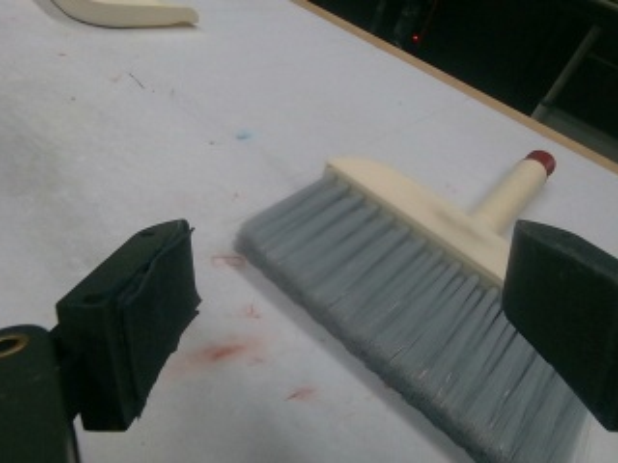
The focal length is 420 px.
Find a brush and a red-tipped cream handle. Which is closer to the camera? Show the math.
Brush: at (389, 263), depth ≈ 18.8 cm
Red-tipped cream handle: at (497, 211), depth ≈ 23.8 cm
Comparison: 18.8 < 23.8
Closer to the camera: brush
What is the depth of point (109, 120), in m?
0.237
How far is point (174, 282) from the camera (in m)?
0.085
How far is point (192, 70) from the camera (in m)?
0.310
